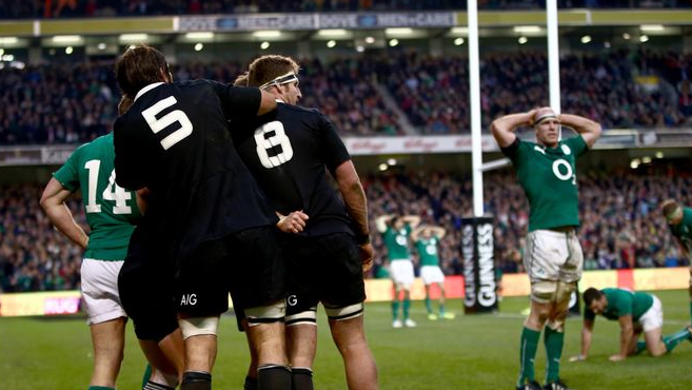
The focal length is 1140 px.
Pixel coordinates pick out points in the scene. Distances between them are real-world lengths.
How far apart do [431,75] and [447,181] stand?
482 cm

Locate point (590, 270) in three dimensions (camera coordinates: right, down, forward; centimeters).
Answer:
(820, 253, 3810)

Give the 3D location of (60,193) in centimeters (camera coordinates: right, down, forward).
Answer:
(-163, -1, 649)

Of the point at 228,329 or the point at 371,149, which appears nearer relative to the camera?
the point at 228,329

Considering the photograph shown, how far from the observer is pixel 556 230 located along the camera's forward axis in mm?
9284

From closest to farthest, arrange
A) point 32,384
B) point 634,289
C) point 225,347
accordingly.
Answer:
point 32,384, point 225,347, point 634,289

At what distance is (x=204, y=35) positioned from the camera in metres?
46.2

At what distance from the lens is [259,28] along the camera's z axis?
44.2m

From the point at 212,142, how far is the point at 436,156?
40.7 meters

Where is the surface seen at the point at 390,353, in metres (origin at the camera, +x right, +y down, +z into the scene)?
(0.57, 2.05, 14.67)

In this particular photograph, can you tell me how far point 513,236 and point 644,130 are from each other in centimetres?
700

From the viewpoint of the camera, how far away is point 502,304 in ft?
96.9

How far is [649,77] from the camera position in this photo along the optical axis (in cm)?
4640

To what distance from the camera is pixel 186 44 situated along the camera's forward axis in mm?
47295

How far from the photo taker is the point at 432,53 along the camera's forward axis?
48357mm

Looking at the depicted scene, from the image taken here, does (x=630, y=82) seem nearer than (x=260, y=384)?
No

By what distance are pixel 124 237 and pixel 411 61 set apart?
41.2 meters

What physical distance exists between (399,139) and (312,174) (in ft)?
120

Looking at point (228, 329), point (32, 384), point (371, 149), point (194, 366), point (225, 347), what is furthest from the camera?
point (371, 149)

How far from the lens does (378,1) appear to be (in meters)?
46.8

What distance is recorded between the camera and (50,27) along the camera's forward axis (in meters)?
43.6

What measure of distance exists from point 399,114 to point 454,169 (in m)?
3.20

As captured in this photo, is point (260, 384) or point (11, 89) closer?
point (260, 384)
